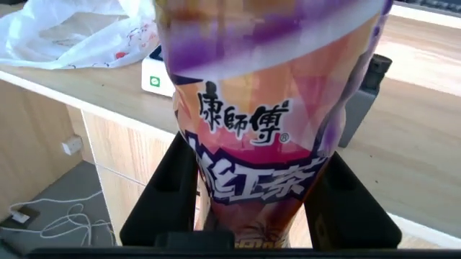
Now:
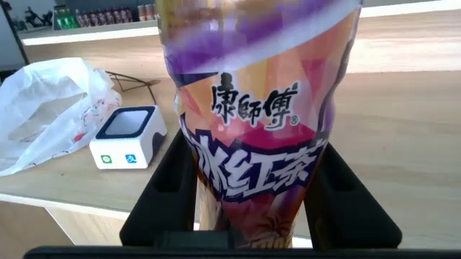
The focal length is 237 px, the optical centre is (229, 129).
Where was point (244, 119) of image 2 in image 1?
moved
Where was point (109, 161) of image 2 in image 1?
[157, 84]
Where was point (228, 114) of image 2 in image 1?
moved
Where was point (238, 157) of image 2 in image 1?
moved
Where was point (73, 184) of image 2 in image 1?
[114, 96]
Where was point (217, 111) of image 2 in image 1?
moved
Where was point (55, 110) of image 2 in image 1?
[87, 23]
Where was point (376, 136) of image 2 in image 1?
[408, 134]
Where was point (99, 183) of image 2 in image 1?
[142, 102]
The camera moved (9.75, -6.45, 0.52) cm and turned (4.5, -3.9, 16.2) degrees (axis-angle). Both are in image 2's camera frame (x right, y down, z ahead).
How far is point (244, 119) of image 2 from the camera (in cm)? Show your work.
Match in image 1: it moved, so can't triangulate
Estimated depth ≈ 6.6 cm
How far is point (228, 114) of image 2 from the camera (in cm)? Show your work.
Match in image 1: it moved, so can't triangulate
Estimated depth ≈ 6.6 cm
